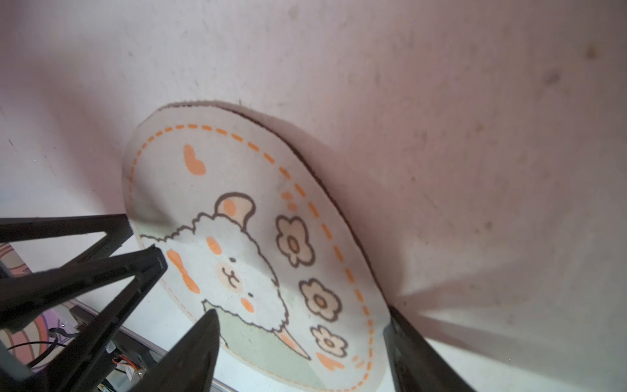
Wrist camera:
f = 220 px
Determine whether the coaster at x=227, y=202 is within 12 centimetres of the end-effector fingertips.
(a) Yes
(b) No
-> a
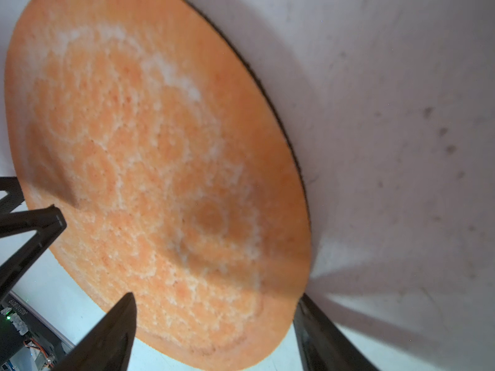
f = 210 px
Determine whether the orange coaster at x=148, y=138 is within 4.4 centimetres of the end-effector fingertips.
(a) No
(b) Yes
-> a
